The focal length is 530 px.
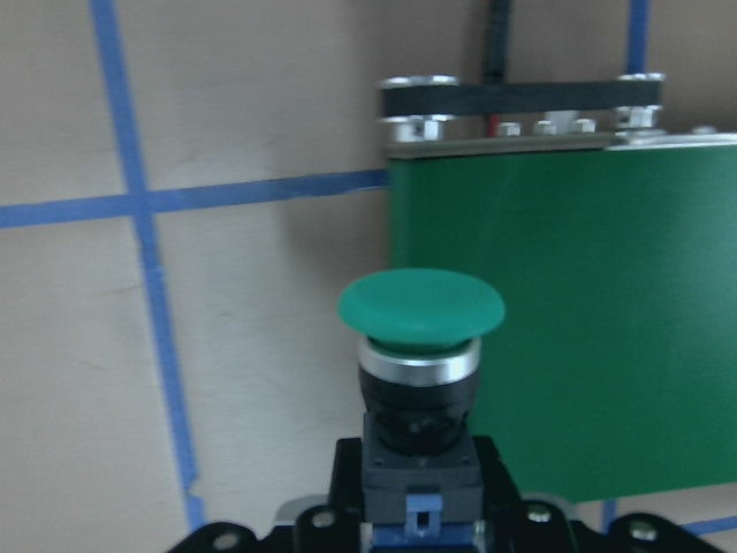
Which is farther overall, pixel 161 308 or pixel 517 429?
pixel 161 308

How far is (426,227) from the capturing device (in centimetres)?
19.4

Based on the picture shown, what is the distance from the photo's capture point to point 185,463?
28.7 centimetres

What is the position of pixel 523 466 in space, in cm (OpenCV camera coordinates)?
(6.3, 7.8, 22.4)

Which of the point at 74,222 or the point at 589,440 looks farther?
the point at 74,222

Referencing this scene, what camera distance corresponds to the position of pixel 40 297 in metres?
0.255

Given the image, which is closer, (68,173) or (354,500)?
(354,500)

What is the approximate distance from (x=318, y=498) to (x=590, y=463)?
0.145 metres

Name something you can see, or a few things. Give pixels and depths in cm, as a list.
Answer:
- green-capped button (420, 347): 13.4 cm

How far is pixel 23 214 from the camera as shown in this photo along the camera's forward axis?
24.5 cm

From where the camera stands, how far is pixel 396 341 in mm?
133

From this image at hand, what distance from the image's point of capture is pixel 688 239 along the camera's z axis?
0.207 meters

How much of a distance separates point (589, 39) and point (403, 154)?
134 mm

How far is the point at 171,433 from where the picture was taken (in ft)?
0.923

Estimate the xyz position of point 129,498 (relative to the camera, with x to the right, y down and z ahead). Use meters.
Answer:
(-0.131, 0.119, 0.288)

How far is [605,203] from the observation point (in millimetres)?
199

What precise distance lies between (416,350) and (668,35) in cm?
22.8

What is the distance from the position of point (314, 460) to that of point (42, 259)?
171 mm
